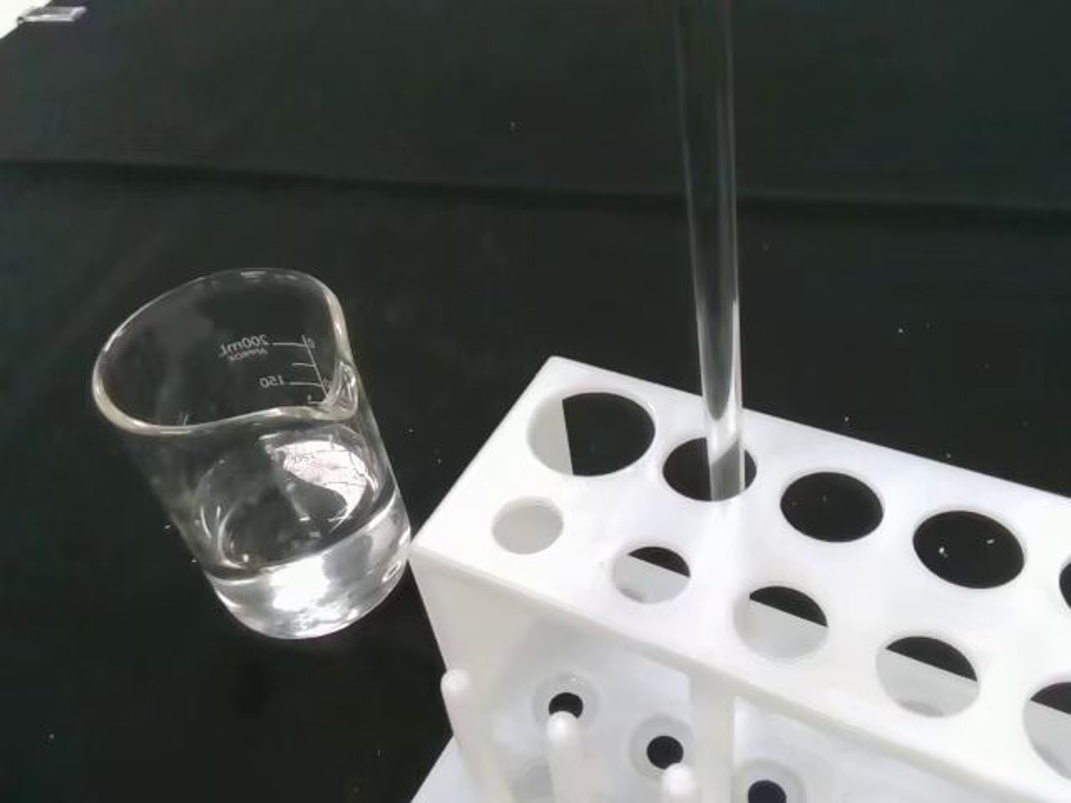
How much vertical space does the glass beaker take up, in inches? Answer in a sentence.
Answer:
It stands 3.9 inches high.
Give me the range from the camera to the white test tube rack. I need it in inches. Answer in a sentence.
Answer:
It's 8.2 inches away.
